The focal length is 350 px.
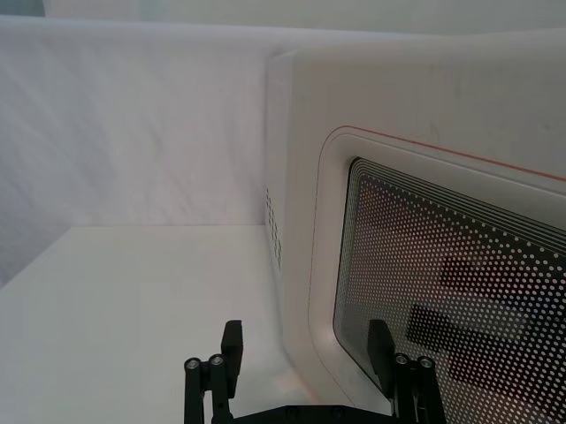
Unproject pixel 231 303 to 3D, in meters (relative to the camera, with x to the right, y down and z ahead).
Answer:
(-0.061, 0.101, 0.387)

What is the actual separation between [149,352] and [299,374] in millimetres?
137

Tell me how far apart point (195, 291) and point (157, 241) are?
0.463 ft

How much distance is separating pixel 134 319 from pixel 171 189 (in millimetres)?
238

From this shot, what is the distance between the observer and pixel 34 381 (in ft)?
0.920

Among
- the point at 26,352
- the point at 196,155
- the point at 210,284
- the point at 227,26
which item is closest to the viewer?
the point at 26,352

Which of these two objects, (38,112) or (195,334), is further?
(38,112)

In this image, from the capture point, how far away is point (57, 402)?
0.871 feet

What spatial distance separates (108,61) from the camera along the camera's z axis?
46.1 centimetres

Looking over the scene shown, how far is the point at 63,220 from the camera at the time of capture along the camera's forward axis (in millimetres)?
541

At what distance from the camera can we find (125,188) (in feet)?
1.749

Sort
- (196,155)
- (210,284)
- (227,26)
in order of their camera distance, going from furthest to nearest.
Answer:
(196,155)
(227,26)
(210,284)

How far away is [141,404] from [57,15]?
1.818 ft

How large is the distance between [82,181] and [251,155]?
0.256 m

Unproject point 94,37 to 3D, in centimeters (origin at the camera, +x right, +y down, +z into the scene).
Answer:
(-24.9, -22.7, 45.0)

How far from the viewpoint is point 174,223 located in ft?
1.841

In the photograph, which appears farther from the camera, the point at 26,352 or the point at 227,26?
the point at 227,26

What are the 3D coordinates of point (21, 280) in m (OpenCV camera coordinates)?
(-0.305, 0.079, 0.401)

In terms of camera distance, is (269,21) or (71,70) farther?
(269,21)

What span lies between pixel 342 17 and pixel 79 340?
1.892ft

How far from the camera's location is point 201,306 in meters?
0.378

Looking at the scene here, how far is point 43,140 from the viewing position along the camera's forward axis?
0.493 m

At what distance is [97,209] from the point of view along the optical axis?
1.777ft
